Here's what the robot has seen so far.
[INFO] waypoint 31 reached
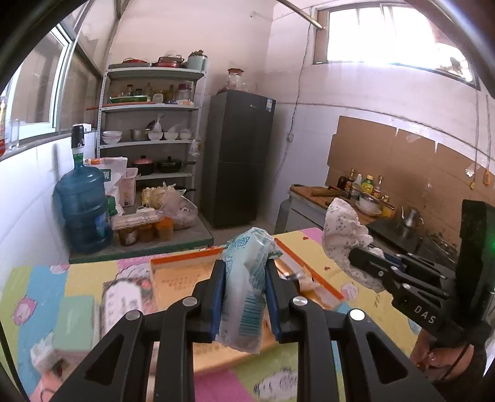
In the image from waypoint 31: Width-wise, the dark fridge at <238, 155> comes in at 706 millimetres.
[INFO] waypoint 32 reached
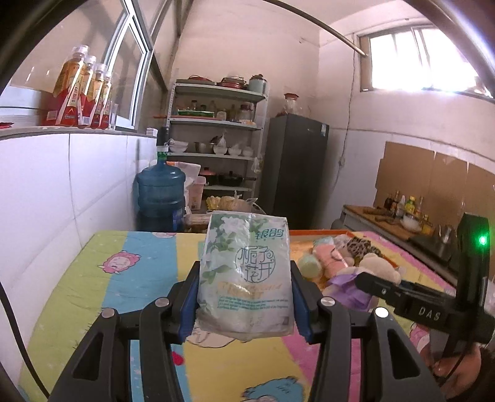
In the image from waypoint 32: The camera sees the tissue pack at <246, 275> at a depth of 99 millimetres.
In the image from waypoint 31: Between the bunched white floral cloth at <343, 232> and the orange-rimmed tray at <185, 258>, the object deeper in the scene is the orange-rimmed tray.
